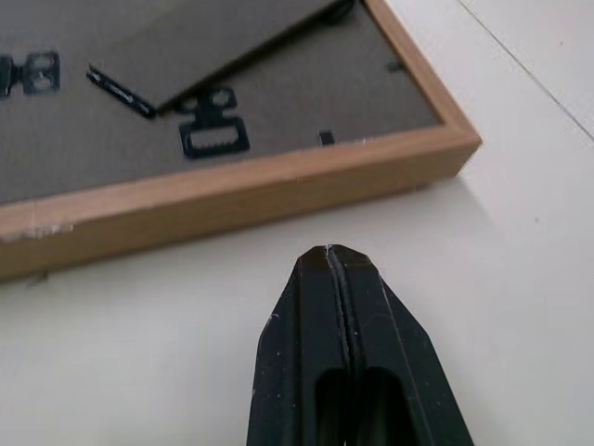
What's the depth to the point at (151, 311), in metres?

0.111 metres

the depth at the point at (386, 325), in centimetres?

6.4 centimetres

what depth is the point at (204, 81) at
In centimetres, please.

12.3 centimetres

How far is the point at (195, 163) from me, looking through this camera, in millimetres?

110 millimetres

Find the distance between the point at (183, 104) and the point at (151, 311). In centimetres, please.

6.8 centimetres

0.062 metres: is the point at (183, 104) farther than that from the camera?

yes

